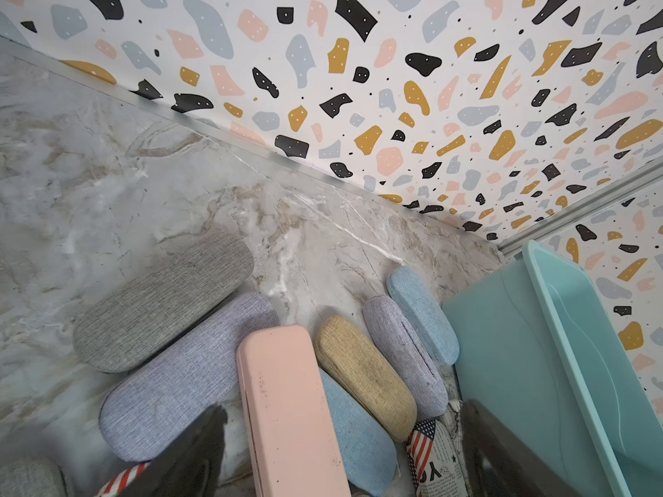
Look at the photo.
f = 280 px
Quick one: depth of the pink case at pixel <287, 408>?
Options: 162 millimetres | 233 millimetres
233 millimetres
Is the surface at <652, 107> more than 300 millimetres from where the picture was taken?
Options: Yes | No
Yes
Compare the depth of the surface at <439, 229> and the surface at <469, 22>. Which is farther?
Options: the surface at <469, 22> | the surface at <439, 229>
the surface at <439, 229>
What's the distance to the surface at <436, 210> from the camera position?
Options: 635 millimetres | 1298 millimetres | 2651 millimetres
635 millimetres
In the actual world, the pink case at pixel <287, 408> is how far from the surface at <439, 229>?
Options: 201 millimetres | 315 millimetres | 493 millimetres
493 millimetres
